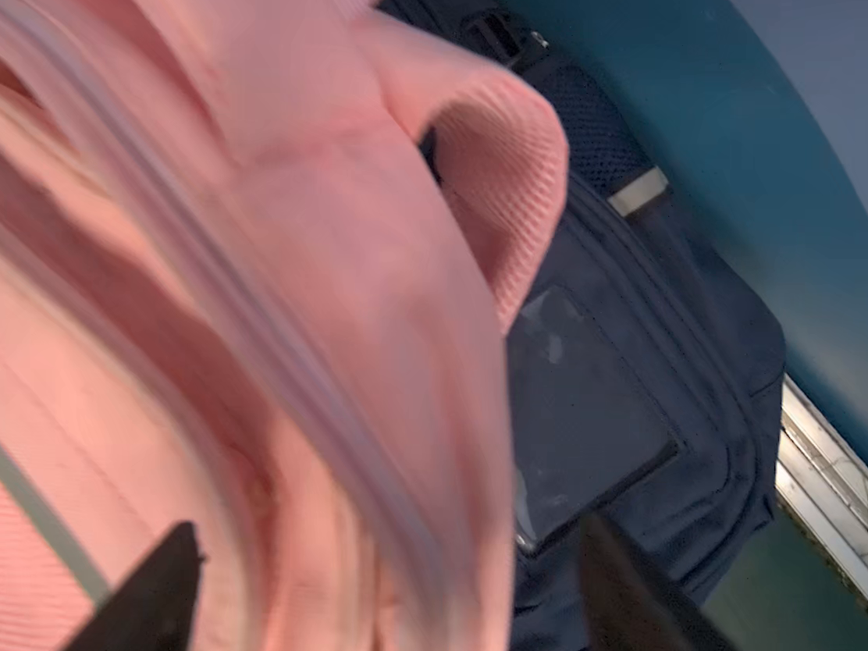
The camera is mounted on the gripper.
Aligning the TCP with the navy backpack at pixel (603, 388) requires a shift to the right.
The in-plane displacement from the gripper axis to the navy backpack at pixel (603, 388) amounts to 4 inches right and 2 inches down.
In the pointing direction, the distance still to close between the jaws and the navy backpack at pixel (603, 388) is 5 inches.
